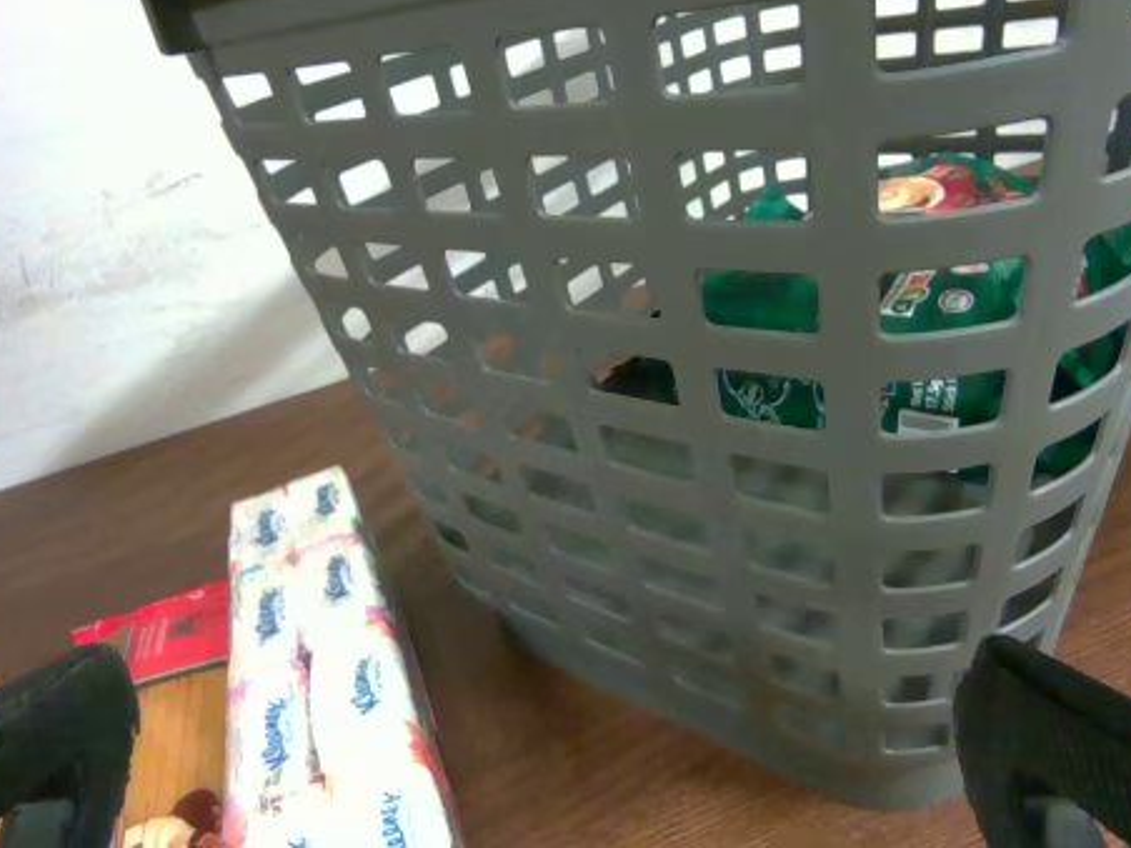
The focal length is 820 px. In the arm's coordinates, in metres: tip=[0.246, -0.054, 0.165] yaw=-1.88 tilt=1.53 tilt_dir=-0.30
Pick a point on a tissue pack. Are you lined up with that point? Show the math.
Tissue pack: at (329, 696)
Where the gripper would land if lowered straight down: below the image
Error right in the image: about -0.096 m
Error up in the image: about 0.108 m
Image right, in the arm's axes = (cos(yaw), sin(yaw)) = (cos(-1.88), sin(-1.88)) = (-0.304, -0.953)
Image up, in the arm's axes = (-sin(yaw), cos(yaw)) = (0.953, -0.304)
Move = error right * image right + error up * image up = -0.096 * (-0.304, -0.953) + 0.108 * (0.953, -0.304) = (0.132, 0.059) m
Goal = tip + move = (0.246, -0.054) + (0.132, 0.059) = (0.378, 0.005) m
Length of the move = sqrt(0.132^2 + 0.059^2) = 0.145 m
Lined up (within 0.02 m)? 0.145 >= 0.02, so no
